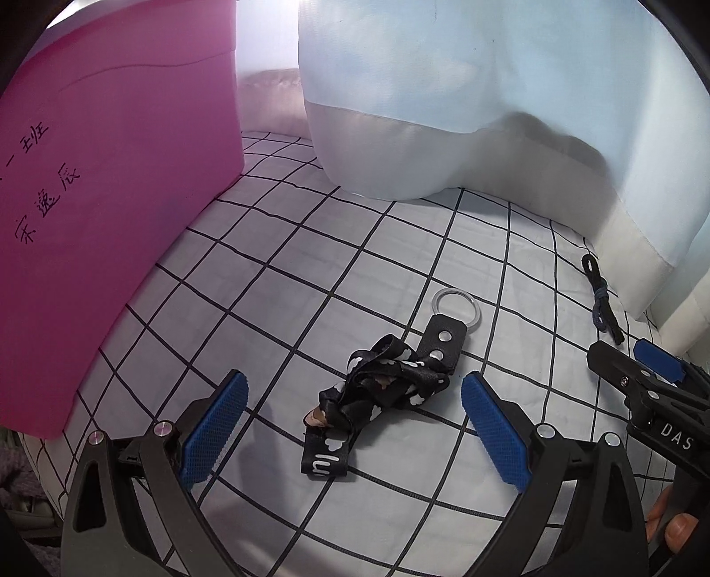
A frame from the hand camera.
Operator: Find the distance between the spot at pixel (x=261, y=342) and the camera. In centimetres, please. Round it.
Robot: about 14 centimetres
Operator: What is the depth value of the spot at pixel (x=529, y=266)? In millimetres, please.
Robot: about 171 millimetres
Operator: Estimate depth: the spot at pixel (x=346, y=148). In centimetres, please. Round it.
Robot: about 18 centimetres
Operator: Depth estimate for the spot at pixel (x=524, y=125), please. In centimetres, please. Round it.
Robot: about 16 centimetres
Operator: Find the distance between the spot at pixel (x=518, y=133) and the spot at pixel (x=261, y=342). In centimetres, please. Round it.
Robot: about 25 centimetres
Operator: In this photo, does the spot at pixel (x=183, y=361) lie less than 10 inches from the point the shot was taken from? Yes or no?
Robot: yes
